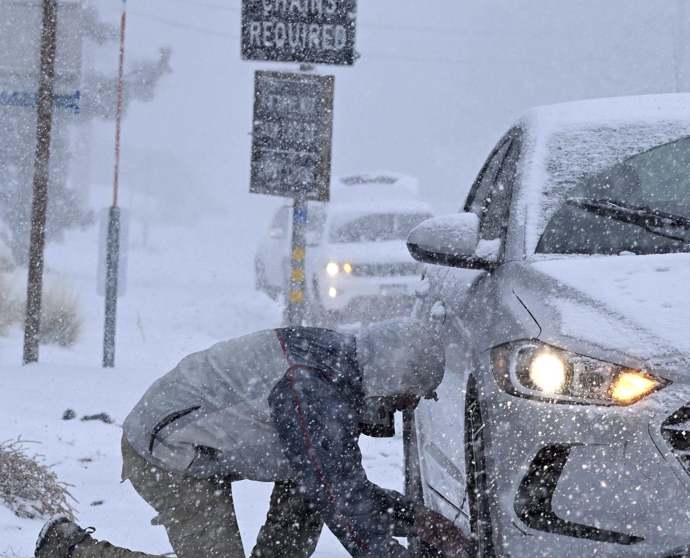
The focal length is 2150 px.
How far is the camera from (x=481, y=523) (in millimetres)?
5648

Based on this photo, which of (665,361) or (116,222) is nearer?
(665,361)

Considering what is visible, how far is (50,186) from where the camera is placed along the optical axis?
55829 mm

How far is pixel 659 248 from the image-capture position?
6390 mm

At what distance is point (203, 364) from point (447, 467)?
2.83 ft

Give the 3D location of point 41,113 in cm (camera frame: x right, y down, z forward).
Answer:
(-309, -169, 2195)

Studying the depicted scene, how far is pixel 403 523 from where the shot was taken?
690 centimetres

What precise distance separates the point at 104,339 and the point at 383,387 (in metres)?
15.4

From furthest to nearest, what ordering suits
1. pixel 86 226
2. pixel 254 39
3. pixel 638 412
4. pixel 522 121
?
pixel 86 226 > pixel 254 39 > pixel 522 121 > pixel 638 412

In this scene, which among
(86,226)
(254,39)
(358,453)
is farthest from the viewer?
(86,226)

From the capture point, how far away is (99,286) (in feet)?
74.2

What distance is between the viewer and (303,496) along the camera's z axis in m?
7.44

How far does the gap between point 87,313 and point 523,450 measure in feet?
93.3

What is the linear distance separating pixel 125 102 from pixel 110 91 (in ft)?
10.9

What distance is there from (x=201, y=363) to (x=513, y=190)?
4.05ft

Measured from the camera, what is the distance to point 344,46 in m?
18.2

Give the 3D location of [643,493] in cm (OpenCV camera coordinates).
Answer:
(69, 49, 493)

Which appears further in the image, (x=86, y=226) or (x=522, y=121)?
(x=86, y=226)

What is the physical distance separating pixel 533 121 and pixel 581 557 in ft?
9.44

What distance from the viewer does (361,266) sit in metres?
23.9

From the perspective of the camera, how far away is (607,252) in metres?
6.48

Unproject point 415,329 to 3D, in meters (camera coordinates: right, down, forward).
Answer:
(0.21, 0.15, 6.52)
